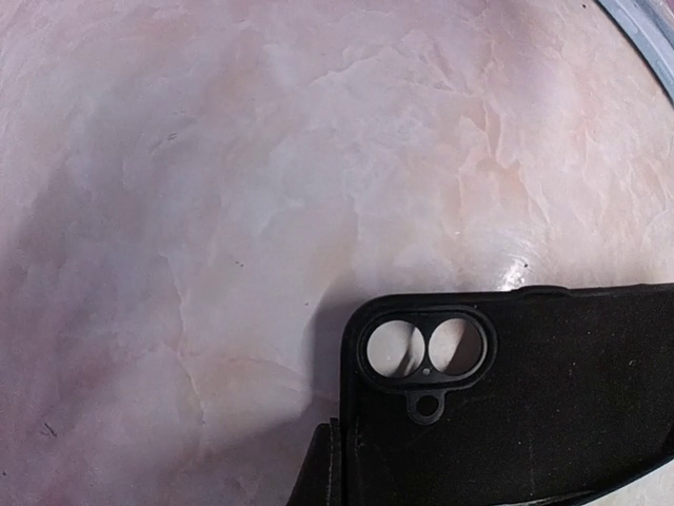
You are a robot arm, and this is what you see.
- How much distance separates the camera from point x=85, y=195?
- 0.106 meters.
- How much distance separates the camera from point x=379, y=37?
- 0.131 meters.
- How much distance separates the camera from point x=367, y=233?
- 0.113 meters.
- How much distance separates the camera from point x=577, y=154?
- 0.131 meters.
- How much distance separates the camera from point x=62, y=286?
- 0.099 meters.
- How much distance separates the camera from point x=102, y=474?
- 0.088 meters.
